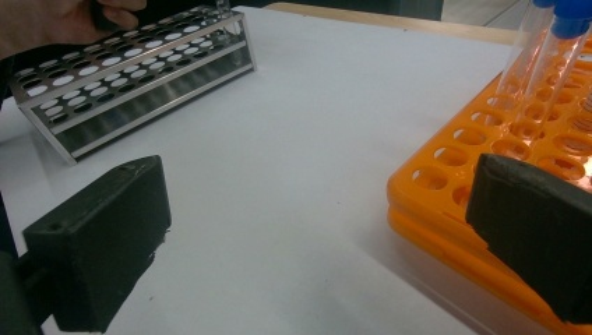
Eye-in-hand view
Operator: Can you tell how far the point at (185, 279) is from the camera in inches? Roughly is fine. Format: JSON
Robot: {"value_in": 8}
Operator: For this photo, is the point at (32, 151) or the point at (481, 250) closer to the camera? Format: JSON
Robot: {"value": "point at (481, 250)"}
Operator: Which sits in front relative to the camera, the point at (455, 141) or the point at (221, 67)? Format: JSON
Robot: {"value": "point at (455, 141)"}
